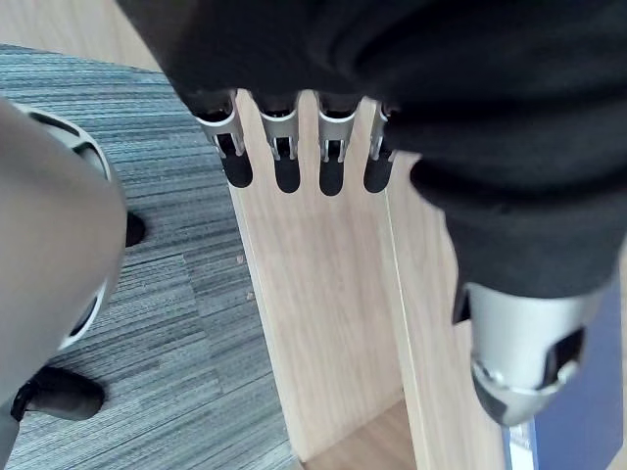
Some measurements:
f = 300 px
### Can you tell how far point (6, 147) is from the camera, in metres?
Looking through the camera, point (6, 147) is about 0.117 m away.

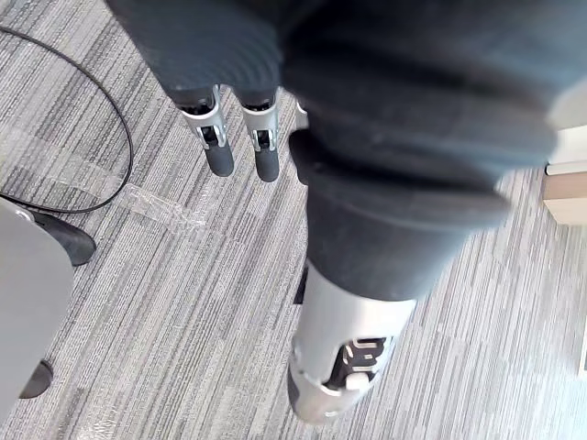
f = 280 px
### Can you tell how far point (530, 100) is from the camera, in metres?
Looking through the camera, point (530, 100) is about 0.041 m away.

